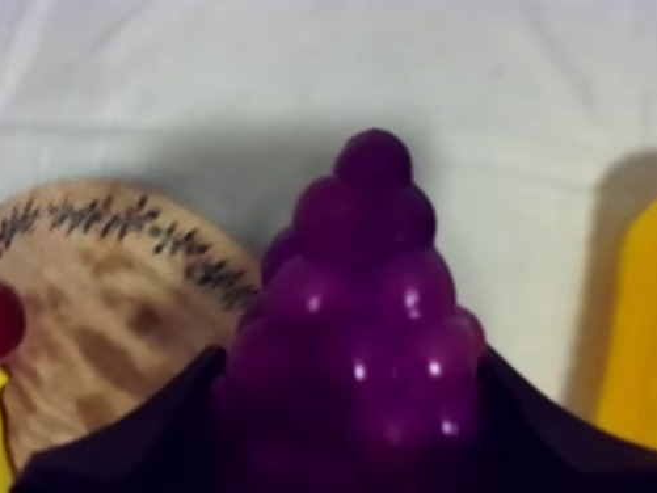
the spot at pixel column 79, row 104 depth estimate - 29 cm.
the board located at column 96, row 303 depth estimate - 28 cm.
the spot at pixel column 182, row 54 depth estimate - 29 cm.
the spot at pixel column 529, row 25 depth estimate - 30 cm.
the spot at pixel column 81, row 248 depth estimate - 28 cm.
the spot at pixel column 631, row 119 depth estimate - 29 cm.
